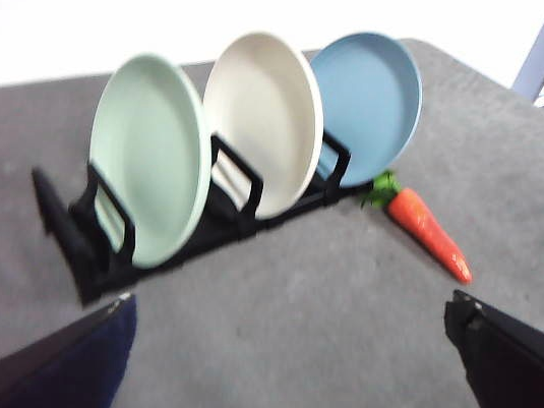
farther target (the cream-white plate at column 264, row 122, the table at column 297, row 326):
the cream-white plate
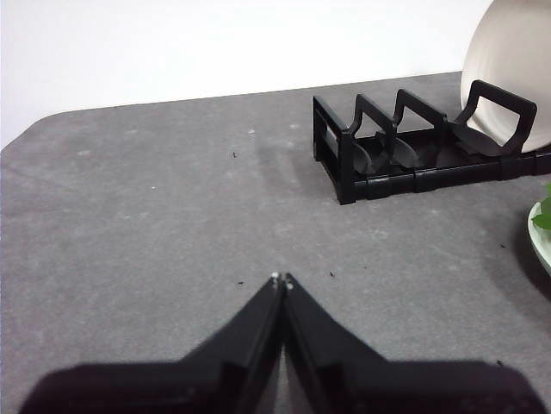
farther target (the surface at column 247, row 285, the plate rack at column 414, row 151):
the plate rack at column 414, row 151
